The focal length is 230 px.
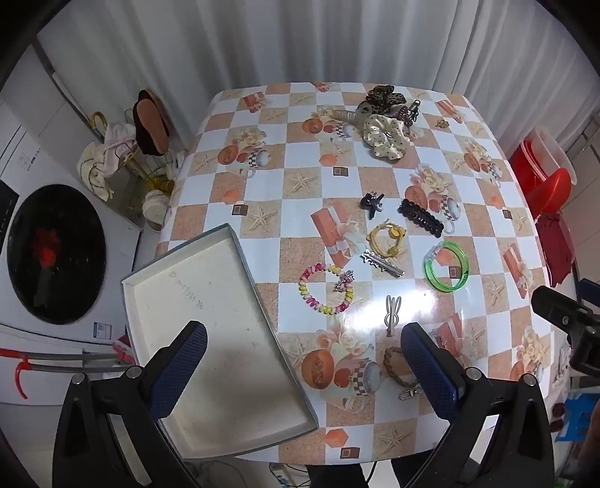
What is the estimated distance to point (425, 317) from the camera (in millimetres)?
283

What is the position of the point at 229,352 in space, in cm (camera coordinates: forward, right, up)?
(27.9, -9.7, -12.8)

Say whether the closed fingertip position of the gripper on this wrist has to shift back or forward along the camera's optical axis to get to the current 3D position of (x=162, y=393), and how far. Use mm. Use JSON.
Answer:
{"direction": "back", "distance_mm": 69}

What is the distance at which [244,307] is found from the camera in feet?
0.986

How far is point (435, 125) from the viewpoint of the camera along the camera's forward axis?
41.1cm

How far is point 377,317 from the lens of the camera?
290 mm

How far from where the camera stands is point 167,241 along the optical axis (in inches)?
13.52

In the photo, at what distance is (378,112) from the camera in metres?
0.408

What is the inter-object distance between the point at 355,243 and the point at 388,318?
4.60 inches

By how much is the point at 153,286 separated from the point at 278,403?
260mm

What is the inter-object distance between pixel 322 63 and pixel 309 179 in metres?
0.558

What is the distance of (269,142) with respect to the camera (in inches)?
16.03

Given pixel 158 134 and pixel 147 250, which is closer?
pixel 158 134

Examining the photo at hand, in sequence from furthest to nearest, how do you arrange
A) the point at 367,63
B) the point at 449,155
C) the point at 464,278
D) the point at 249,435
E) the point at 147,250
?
the point at 147,250, the point at 367,63, the point at 449,155, the point at 464,278, the point at 249,435

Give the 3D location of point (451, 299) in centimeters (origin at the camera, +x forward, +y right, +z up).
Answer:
(28.8, 22.0, -6.3)

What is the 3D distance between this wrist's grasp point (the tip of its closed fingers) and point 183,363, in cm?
7.1

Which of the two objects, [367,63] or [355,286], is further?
[367,63]

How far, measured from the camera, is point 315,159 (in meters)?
0.384

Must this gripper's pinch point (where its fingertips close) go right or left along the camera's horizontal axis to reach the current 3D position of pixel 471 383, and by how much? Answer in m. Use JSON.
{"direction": "right", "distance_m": 0.059}

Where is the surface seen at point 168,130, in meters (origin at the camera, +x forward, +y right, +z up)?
(0.738, -0.554, 0.519)

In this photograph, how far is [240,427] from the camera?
9.55 inches

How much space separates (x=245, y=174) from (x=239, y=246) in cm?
14.7

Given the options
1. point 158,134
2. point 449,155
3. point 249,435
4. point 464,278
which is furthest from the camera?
point 158,134

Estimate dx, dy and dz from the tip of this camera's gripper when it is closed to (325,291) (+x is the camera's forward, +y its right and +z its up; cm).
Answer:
(17.6, 3.1, -1.2)

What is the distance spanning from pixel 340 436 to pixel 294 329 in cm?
16.6

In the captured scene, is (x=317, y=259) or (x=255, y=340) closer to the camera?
(x=255, y=340)

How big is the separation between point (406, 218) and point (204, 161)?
1.252 ft
